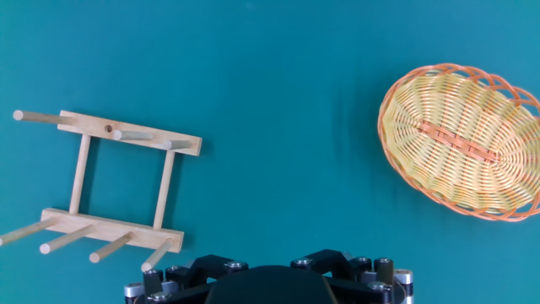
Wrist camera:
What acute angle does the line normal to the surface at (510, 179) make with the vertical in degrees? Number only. 16
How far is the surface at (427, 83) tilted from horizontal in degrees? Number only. 39
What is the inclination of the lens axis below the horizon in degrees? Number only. 89
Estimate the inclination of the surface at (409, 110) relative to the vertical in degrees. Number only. 82
